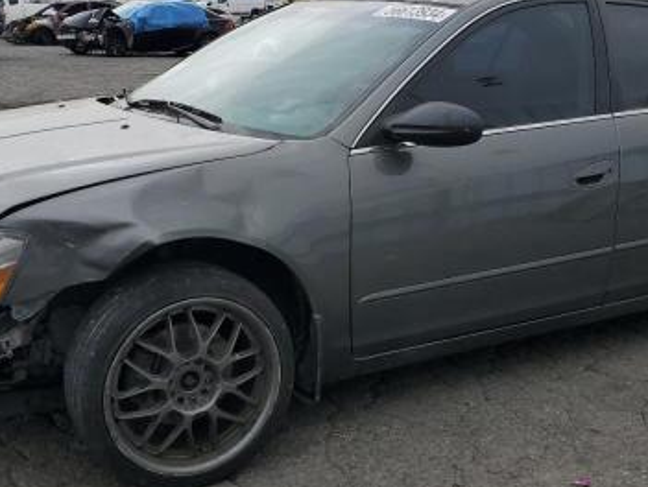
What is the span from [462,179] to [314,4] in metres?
1.28

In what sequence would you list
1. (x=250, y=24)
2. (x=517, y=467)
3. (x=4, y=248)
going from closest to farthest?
(x=4, y=248) → (x=517, y=467) → (x=250, y=24)

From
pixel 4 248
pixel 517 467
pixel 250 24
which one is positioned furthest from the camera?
pixel 250 24

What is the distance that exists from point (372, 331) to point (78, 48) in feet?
77.1

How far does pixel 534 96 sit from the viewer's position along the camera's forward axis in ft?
12.9

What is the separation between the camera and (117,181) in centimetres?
306

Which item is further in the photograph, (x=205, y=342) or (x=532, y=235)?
(x=532, y=235)

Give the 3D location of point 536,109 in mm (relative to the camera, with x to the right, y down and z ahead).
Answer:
(811, -511, 3922)

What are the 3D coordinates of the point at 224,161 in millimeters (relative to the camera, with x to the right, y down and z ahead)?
(-314, -259, 3238)

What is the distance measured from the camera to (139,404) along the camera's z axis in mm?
3125

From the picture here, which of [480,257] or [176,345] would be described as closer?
[176,345]

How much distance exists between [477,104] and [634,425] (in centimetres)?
130

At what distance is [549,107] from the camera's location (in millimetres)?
3957

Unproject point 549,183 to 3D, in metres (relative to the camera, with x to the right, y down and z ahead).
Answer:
(0.84, -0.22, 3.85)

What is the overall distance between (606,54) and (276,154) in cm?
163

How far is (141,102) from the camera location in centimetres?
417

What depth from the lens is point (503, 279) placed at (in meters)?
3.79

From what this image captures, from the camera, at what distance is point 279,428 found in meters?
3.49

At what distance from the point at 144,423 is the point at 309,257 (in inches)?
28.8

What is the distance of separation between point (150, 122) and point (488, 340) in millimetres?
1504

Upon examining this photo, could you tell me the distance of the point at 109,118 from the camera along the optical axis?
3896 millimetres

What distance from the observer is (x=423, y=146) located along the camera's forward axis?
11.4 feet
